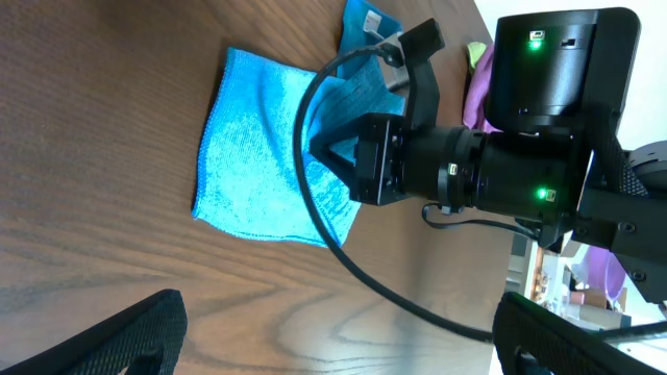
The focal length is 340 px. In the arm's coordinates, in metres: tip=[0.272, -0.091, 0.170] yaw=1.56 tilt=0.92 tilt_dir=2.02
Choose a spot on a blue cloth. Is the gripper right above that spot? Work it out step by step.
Blue cloth: pixel (248, 201)
Where the gripper would land: (114, 222)
Error right in the picture: about 0.096 m
Error up in the picture: about 0.005 m
Picture right, in the arm's axes = (cos(yaw), sin(yaw)) = (cos(1.56), sin(1.56)) = (0.011, 1.000)
Picture up, in the arm's axes = (-sin(yaw), cos(yaw)) = (-1.000, 0.011)
Move = error right * picture right + error up * picture up = 0.096 * (0.011, 1.000) + 0.005 * (-1.000, 0.011) = (-0.004, 0.096) m
Goal = tip + move = (0.272, -0.091) + (-0.004, 0.096) = (0.268, 0.005) m
Distance to move = sqrt((-0.004)^2 + 0.096^2) = 0.096 m
Lined up (within 0.02 m)? 0.096 >= 0.02, so no
